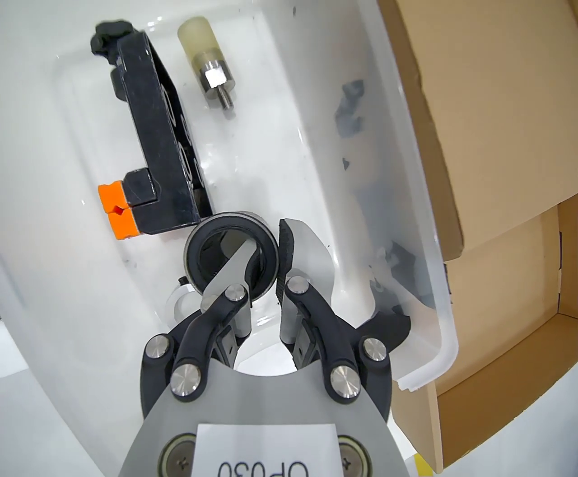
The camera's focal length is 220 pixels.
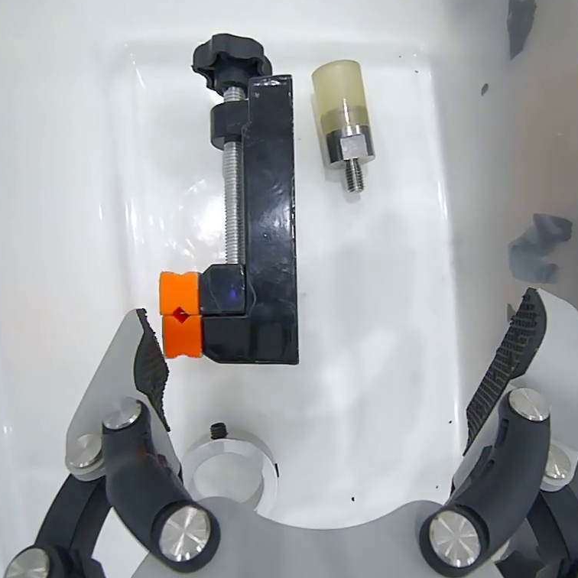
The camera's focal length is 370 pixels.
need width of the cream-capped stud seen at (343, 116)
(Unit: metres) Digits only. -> 0.027
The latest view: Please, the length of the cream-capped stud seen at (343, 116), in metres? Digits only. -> 0.065
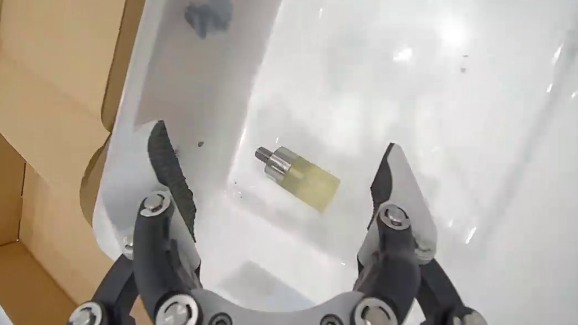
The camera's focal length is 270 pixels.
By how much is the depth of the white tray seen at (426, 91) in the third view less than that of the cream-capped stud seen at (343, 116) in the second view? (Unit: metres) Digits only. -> 0.024
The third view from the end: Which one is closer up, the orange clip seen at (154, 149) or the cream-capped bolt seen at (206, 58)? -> orange clip
